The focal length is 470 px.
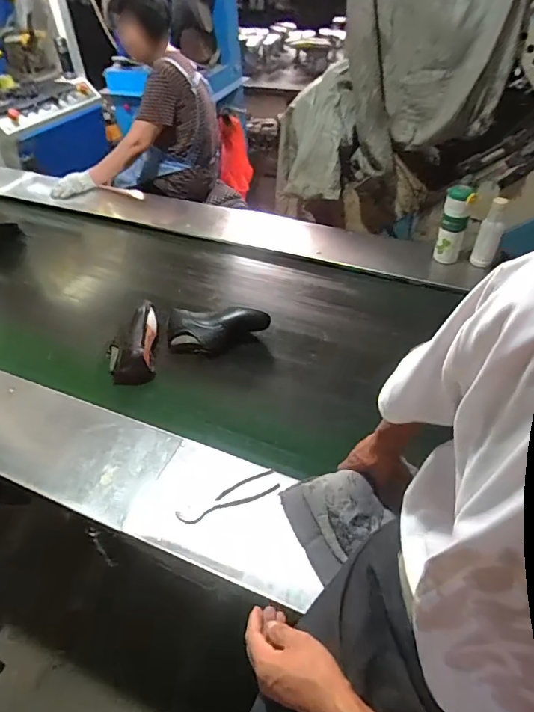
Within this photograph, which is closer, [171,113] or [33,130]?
[171,113]

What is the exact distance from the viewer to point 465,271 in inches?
56.95

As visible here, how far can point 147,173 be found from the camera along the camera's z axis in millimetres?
2066

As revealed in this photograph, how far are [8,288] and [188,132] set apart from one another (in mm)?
974

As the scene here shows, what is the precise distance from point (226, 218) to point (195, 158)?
1.560 feet

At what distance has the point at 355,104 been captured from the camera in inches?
65.72

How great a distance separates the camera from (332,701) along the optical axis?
1.599 ft

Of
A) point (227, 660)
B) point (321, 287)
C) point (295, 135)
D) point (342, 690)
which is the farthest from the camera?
point (295, 135)

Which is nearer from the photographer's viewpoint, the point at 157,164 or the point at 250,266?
the point at 250,266

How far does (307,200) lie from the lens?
71.49 inches

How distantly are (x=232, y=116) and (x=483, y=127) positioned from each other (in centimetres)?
140.9

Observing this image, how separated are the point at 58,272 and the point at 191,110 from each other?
856 mm

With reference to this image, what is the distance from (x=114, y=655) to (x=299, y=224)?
1.38 meters

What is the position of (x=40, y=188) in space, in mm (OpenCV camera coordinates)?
(-960, -710, 1972)

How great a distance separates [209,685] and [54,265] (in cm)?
145.8

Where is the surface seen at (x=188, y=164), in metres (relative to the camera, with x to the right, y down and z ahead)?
(-0.347, -0.850, 2.074)

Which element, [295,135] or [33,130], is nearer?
[295,135]

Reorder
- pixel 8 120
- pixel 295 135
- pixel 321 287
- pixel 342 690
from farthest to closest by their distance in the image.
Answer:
pixel 8 120
pixel 295 135
pixel 321 287
pixel 342 690

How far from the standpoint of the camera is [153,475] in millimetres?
921

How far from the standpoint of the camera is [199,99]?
192.8cm

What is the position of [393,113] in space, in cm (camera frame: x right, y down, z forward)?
(44.5, -85.2, 163.7)

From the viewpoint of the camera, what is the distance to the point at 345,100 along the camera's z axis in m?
1.79

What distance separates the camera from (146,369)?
3.729ft
